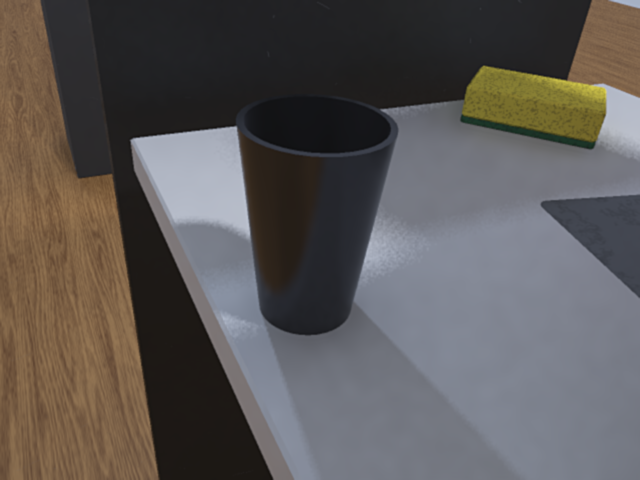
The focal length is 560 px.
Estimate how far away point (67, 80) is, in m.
1.57
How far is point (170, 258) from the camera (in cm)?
57.4
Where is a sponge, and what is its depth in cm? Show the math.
Pixel: (535, 106)
Edges: (466, 91), (603, 119)
Span in pixels = √((603 - 466)² + (119 - 91)²) = 140 px
True span ≈ 11.2 cm
Depth = focal length · true span / span in pixels = 560 · 11.2 / 140 = 44.8 cm
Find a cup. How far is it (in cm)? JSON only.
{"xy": [312, 202], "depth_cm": 21.5}
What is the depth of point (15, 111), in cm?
213.4
